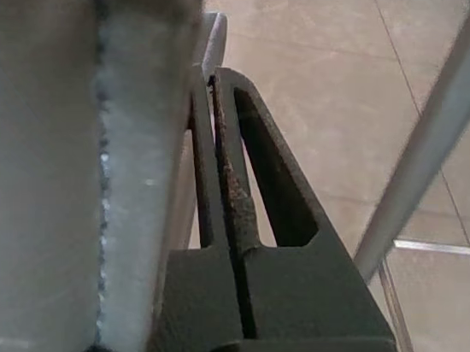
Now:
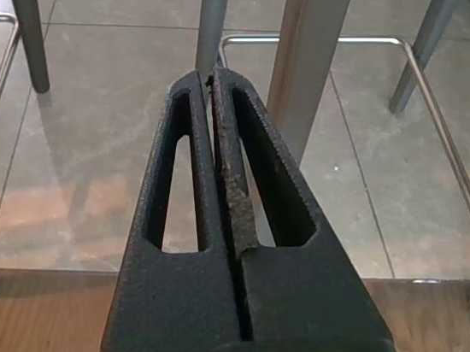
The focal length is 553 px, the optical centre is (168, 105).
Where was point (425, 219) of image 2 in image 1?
out of view
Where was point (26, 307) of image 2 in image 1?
out of view
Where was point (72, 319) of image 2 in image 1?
out of view
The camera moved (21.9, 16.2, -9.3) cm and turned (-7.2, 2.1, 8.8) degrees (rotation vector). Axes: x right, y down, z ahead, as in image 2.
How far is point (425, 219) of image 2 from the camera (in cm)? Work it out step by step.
In image 1: out of view, so can't triangulate
Depth: about 88.0 cm
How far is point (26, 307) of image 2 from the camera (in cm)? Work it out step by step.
In image 1: out of view, so can't triangulate
Depth: about 75.1 cm
